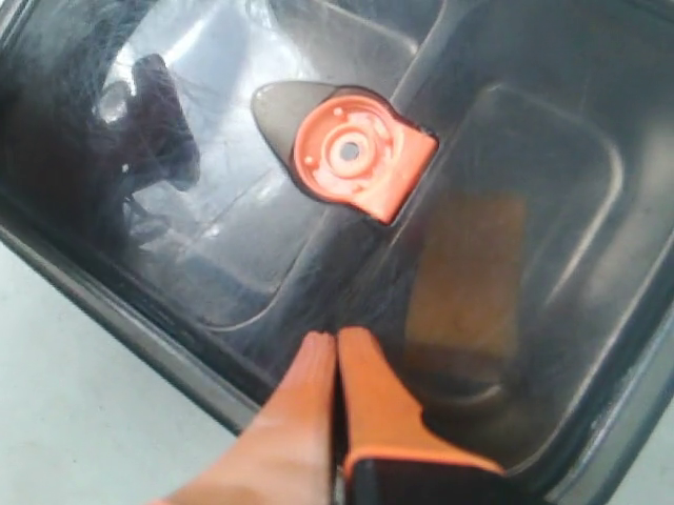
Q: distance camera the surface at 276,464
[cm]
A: 6.8 cm.
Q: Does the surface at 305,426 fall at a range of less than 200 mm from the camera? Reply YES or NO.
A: YES.
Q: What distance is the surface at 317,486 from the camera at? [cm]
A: 6.3 cm.
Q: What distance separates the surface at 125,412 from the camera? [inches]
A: 8.0 in.
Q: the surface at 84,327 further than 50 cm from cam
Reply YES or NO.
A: NO.
